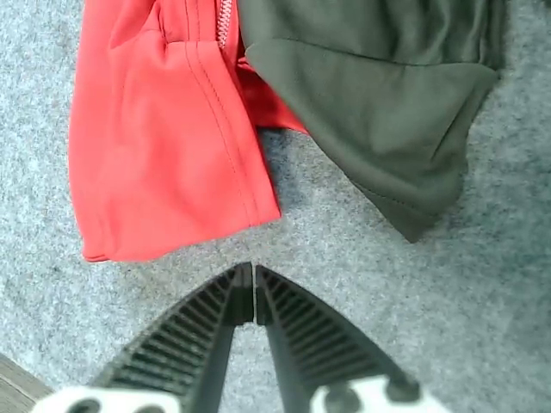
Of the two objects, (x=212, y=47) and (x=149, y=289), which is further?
(x=149, y=289)

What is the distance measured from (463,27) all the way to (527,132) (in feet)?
0.198

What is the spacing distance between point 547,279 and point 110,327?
9.82 inches

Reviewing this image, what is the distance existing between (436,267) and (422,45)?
0.355 feet

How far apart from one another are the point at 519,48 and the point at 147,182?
0.198m

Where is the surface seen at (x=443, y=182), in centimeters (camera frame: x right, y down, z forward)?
(8.1, -1.2, 18.5)

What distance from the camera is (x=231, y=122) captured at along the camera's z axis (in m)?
0.199

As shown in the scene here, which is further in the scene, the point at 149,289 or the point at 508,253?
the point at 149,289

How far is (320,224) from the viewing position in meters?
0.217

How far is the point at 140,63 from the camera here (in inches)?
7.70

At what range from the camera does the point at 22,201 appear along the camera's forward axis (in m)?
0.279

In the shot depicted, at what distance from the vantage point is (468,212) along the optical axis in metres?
0.196

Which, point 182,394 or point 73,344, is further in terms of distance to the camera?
point 73,344

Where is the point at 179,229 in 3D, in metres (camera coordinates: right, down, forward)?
(-0.049, 0.011, 0.202)

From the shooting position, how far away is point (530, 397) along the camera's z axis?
0.605ft

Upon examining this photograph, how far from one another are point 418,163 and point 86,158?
17.6cm

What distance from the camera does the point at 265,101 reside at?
21.2 centimetres

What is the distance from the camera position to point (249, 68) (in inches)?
8.12

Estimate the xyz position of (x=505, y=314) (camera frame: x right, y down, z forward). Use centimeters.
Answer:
(11.3, 5.2, 18.9)

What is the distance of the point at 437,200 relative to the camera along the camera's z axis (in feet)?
0.594

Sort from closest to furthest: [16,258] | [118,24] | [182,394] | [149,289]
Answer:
[182,394] → [118,24] → [149,289] → [16,258]

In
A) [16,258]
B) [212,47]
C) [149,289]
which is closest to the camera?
[212,47]
